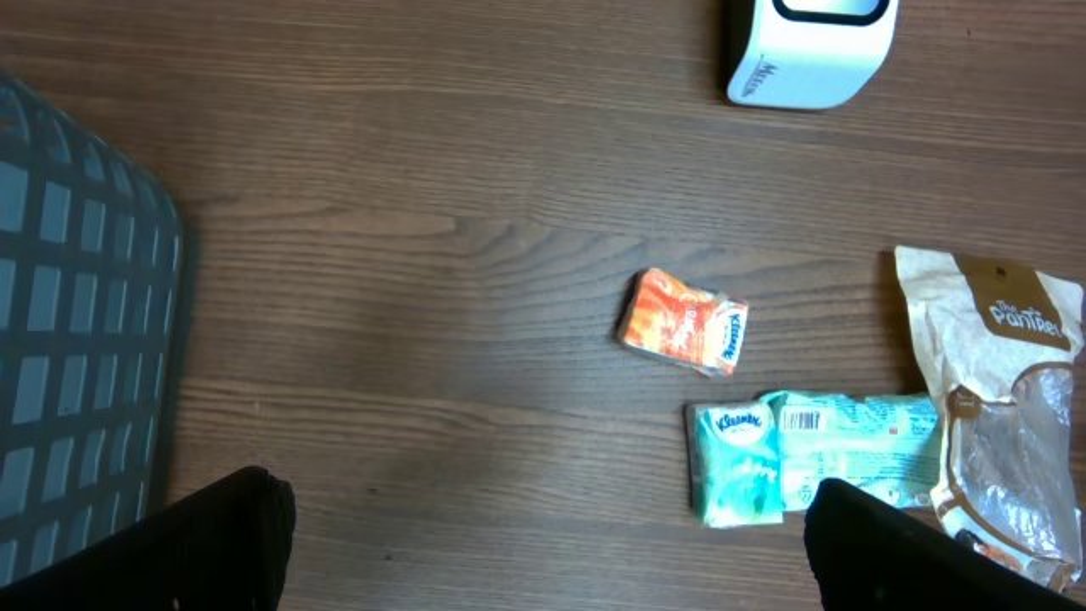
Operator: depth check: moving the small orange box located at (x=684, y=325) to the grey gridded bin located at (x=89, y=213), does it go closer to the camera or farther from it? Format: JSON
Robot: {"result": "closer"}
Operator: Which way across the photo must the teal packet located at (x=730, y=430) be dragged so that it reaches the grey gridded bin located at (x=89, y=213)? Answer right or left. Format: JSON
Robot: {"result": "left"}
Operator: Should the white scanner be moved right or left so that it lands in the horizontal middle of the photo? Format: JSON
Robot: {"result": "left"}
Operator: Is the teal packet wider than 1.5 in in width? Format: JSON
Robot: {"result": true}
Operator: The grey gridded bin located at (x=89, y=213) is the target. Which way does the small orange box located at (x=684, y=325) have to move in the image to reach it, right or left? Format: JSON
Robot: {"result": "left"}
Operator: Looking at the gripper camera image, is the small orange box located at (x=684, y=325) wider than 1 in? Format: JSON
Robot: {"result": true}
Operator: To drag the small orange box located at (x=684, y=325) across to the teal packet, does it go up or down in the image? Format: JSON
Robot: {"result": "down"}
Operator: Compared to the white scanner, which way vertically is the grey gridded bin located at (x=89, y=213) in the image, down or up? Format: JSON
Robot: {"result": "down"}
